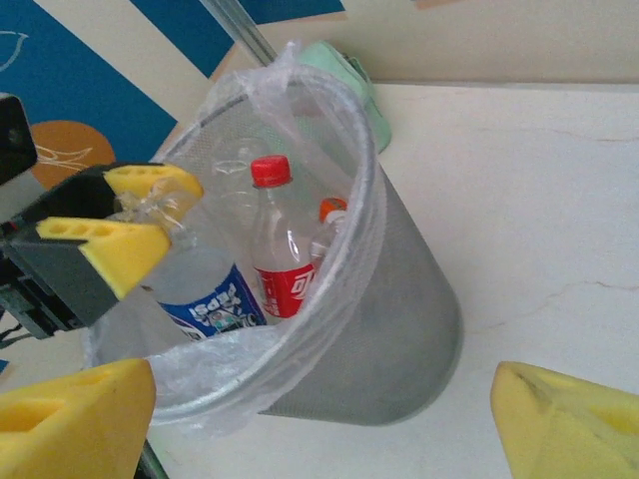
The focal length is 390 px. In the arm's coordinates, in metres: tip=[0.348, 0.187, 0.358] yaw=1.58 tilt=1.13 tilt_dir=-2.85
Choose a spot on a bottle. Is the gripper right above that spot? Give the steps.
Bottle: pixel (283, 229)
Where the gripper would land: (523, 464)
Error right in the image ≈ -0.106 m
Error up in the image ≈ 0.152 m
Image right, in the arm's axes = (cos(yaw), sin(yaw)) = (cos(1.58), sin(1.58)) = (-0.009, 1.000)
Image up, in the arm's axes = (-sin(yaw), cos(yaw)) = (-1.000, -0.009)
Move = error right * image right + error up * image up = -0.106 * (-0.009, 1.000) + 0.152 * (-1.000, -0.009) = (-0.151, -0.107) m
Target = tip + move = (0.348, 0.187) + (-0.151, -0.107) = (0.197, 0.080) m
Length of the move = sqrt((-0.151)^2 + (-0.107)^2) = 0.185 m
Lined up (within 0.02 m)? 0.185 >= 0.02, so no
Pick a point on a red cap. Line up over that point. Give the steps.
Red cap: pixel (270, 170)
Where the gripper would land: (523, 464)
Error right in the image ≈ -0.093 m
Error up in the image ≈ 0.180 m
Image right, in the arm's axes = (cos(yaw), sin(yaw)) = (cos(1.58), sin(1.58)) = (-0.009, 1.000)
Image up, in the arm's axes = (-sin(yaw), cos(yaw)) = (-1.000, -0.009)
Move = error right * image right + error up * image up = -0.093 * (-0.009, 1.000) + 0.180 * (-1.000, -0.009) = (-0.179, -0.095) m
Target = tip + move = (0.348, 0.187) + (-0.179, -0.095) = (0.169, 0.092) m
Length of the move = sqrt((-0.179)^2 + (-0.095)^2) = 0.203 m
Lined up already (within 0.02 m)? 0.203 >= 0.02, so no
